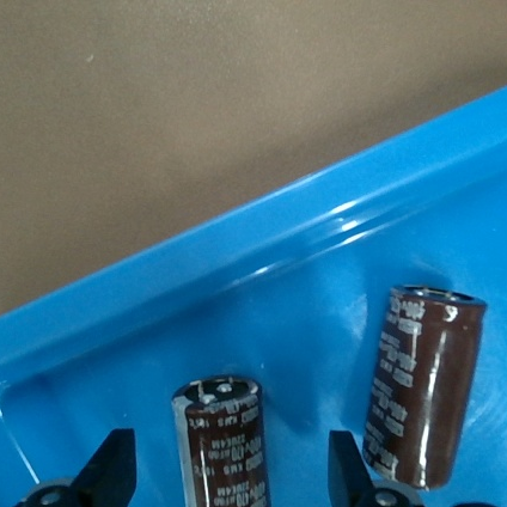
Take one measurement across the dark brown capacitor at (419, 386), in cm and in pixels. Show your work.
Real size ≈ 2.9 cm
Edge pixels: (374, 377), (468, 396)
Apparent size = √((468 - 374)² + (396 - 377)²) = 96 px
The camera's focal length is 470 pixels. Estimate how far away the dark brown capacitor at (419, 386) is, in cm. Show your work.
Depth = focal length × real size / apparent size = 470 × 2.9 / 96 = 14.2 cm
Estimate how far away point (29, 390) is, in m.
0.17
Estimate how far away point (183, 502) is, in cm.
17.8
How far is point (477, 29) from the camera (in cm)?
15.0
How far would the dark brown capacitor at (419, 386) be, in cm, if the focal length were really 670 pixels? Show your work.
Depth = focal length × real size / apparent size = 670 × 2.9 / 96 = 20.2 cm
